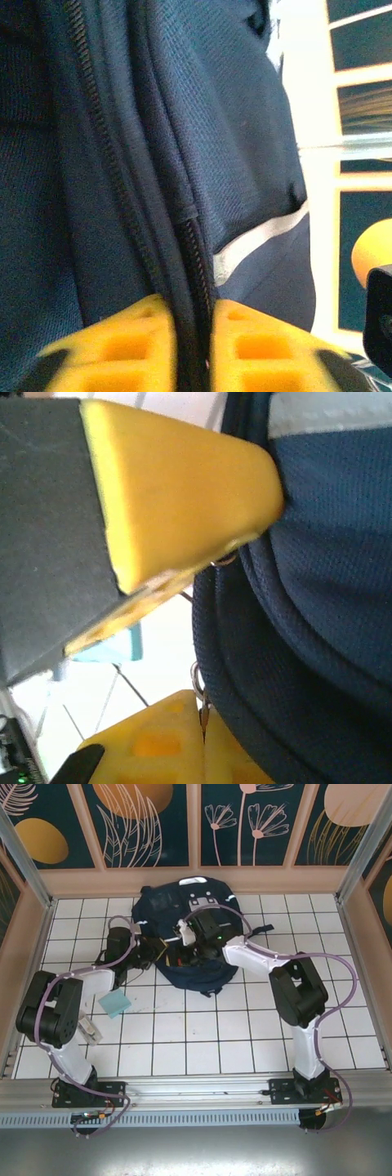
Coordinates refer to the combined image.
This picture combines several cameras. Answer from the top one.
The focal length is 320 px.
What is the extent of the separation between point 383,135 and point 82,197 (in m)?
0.79

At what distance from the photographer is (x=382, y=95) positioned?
23.06 inches

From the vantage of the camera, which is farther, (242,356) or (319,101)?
(319,101)

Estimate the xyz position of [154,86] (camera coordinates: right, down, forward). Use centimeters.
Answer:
(-1.0, -2.6, 7.6)

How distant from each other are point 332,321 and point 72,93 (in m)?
0.76

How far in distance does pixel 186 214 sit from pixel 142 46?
4.1 centimetres

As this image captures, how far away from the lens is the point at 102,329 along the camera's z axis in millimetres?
71

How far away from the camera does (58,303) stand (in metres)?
0.11

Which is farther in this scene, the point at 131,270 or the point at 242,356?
the point at 131,270

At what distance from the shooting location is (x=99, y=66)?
0.07 metres

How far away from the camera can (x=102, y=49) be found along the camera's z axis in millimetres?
71

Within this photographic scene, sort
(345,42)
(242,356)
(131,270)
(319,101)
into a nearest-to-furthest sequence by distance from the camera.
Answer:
(242,356)
(131,270)
(345,42)
(319,101)

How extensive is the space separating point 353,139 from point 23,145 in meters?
0.78

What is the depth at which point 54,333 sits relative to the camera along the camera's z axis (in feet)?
0.36

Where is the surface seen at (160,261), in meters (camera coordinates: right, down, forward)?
(-0.009, 0.016, 0.078)

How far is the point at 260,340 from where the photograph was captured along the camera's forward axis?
0.07 meters

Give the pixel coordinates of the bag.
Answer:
(235, 139)

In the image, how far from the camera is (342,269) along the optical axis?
71.9 centimetres
